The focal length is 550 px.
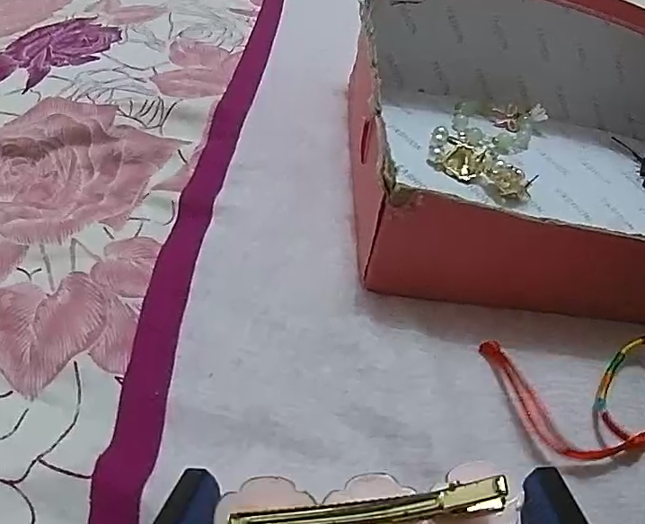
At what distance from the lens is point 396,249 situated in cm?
17.5

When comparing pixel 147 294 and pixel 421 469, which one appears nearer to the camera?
pixel 421 469

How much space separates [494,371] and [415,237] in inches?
2.04

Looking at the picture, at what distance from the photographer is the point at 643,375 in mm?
179

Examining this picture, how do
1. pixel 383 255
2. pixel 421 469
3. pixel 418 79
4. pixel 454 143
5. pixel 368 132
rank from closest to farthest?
pixel 421 469 < pixel 383 255 < pixel 368 132 < pixel 454 143 < pixel 418 79

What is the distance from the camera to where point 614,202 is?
0.25 meters

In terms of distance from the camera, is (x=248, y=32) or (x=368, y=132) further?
(x=248, y=32)

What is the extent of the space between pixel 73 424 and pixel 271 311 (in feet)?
0.24

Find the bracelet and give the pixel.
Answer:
(606, 390)

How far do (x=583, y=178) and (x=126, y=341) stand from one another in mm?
230

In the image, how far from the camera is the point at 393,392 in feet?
0.54

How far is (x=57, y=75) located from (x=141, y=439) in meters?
0.22

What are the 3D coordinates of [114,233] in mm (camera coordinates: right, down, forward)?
(-79, -13, 201)

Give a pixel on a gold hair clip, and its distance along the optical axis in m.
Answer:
[364, 517], 0.103 m

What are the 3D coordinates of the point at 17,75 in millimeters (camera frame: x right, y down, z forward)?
(-175, -113, 271)

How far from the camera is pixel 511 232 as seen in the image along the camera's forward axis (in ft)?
0.54

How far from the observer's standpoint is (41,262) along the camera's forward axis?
188mm

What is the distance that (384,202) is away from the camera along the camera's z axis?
0.17 meters

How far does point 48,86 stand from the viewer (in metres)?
0.26
